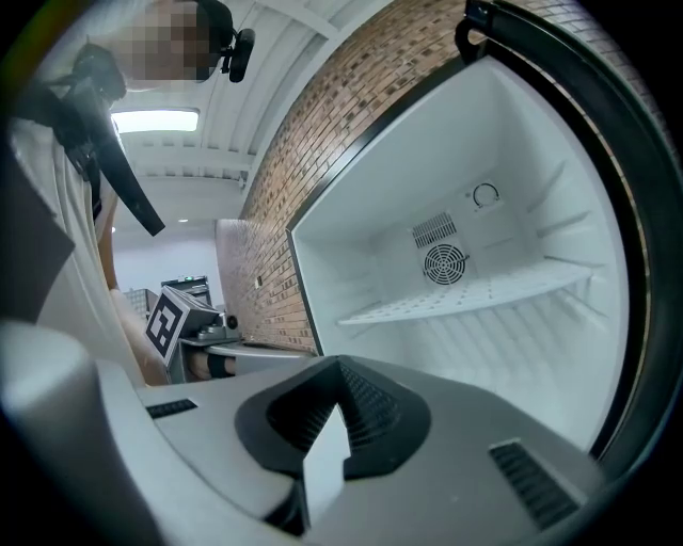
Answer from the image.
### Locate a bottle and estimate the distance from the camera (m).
This image doesn't seem to have a bottle in it.

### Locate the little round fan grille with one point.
(445, 265)

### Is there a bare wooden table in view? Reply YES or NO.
NO

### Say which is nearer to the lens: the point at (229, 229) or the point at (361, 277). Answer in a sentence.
Comparing the point at (229, 229) and the point at (361, 277), the smaller distance from the camera belongs to the point at (361, 277).

